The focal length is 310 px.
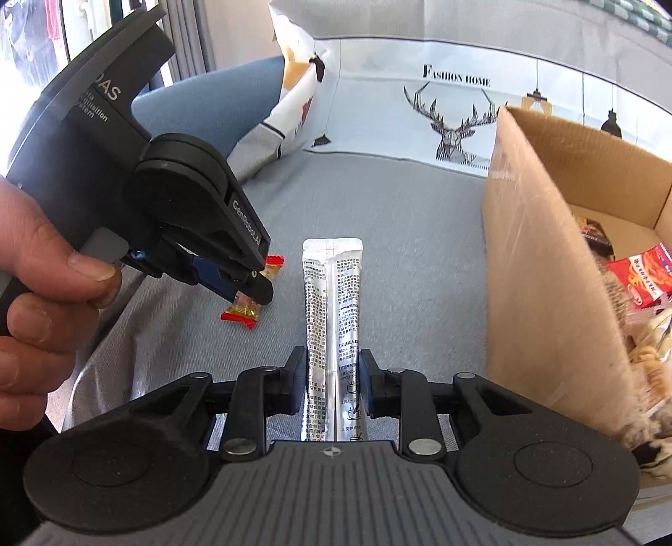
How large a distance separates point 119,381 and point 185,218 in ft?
0.536

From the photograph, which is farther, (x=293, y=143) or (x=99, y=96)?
(x=293, y=143)

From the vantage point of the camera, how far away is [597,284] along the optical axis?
77 millimetres

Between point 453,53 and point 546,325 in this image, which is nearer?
point 546,325

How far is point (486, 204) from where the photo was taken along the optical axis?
0.323 metres

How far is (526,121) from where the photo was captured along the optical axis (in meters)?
0.260

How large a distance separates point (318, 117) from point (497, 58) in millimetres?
363

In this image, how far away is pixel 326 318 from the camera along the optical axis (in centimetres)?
14.2

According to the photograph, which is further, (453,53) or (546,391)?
(453,53)

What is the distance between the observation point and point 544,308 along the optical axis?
11.8 cm

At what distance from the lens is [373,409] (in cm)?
9.0

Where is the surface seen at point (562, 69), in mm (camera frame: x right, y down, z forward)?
(418, -388, 354)

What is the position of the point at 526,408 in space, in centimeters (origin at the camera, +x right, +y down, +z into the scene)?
(5.0, 3.3, 6.5)

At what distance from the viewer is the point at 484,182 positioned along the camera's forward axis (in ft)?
1.270

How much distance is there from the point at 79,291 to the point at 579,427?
0.517ft

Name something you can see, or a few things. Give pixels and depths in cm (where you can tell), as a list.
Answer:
- long silver foil sachet (333, 311)
- brown cardboard box (542, 273): 12.6 cm

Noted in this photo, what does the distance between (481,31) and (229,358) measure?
2.118 ft

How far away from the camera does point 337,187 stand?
388 mm
